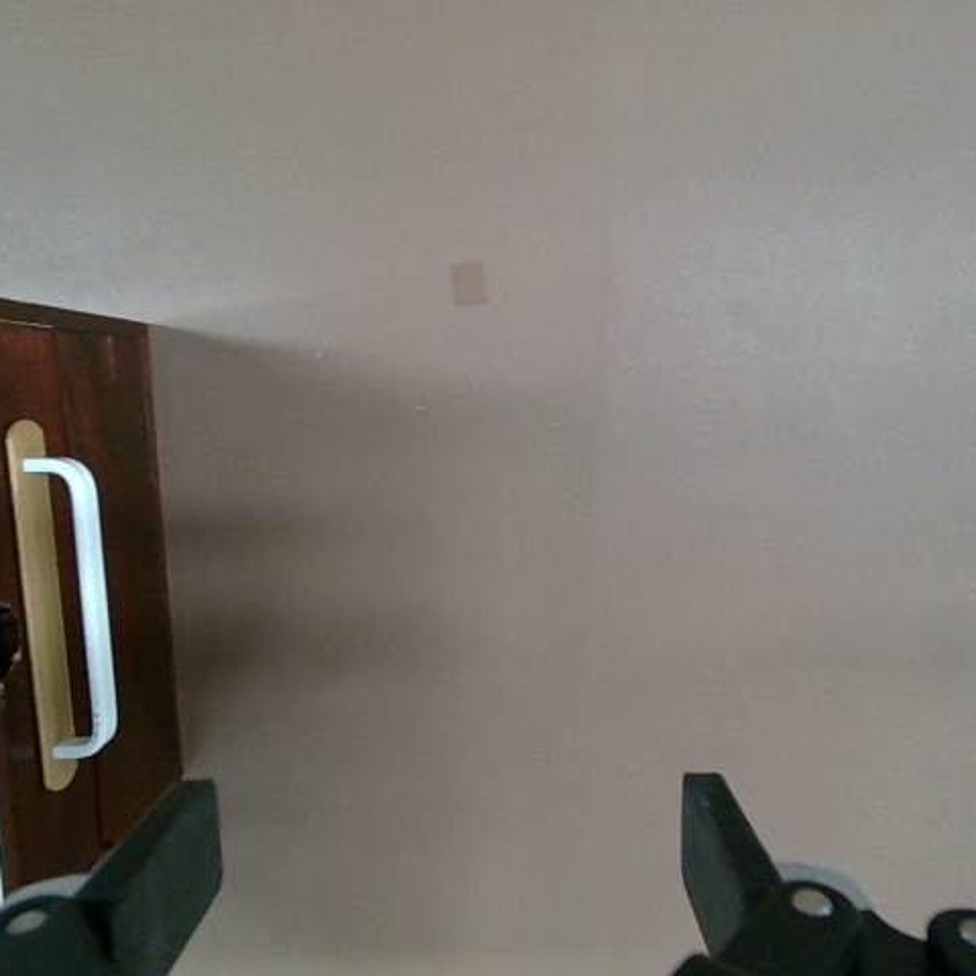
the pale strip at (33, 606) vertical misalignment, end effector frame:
down by 5 cm
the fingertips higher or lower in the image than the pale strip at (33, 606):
lower
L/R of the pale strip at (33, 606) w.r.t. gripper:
left
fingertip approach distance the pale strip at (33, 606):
26 cm
